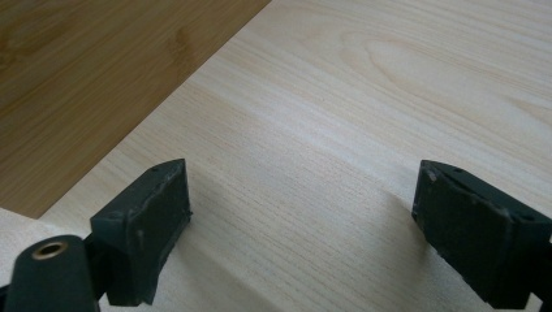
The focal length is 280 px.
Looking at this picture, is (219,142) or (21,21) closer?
(21,21)

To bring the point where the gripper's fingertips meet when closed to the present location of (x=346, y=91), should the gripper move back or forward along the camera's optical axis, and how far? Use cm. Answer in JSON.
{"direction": "forward", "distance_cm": 1.8}

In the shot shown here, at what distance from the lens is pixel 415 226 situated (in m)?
0.10

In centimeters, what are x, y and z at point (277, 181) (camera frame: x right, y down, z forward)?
(0.1, 1.0, 10.9)

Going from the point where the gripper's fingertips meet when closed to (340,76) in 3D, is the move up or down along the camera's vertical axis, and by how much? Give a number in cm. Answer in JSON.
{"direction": "up", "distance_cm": 4.5}

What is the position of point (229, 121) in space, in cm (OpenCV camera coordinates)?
(-2.0, -1.5, 12.2)

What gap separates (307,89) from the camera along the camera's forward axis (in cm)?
13.1

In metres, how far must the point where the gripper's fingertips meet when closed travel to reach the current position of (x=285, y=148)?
0.01

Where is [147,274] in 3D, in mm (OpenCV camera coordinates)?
(-29, 27, 64)

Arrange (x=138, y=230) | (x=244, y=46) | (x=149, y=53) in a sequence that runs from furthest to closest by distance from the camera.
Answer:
(x=244, y=46)
(x=149, y=53)
(x=138, y=230)

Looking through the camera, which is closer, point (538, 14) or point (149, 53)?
point (149, 53)

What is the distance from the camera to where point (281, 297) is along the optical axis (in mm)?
90

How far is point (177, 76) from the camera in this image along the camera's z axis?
0.420 feet

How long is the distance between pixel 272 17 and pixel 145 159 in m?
0.10

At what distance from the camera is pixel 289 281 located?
0.301 ft

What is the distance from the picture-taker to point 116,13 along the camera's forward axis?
0.09 meters

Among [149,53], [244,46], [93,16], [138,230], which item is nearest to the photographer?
[138,230]

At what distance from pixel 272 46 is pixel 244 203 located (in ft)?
0.28

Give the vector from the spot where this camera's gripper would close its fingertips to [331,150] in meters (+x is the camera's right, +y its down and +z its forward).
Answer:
(0.014, -0.009, 0.003)

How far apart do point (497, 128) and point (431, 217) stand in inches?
2.77

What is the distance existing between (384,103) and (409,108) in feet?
0.04

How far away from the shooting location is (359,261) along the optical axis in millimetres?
94

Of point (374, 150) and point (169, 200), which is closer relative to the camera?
point (169, 200)

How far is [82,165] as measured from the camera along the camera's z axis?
0.11m

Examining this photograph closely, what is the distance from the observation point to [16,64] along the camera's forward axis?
75 mm

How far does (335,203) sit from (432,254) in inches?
1.43

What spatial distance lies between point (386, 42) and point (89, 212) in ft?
0.51
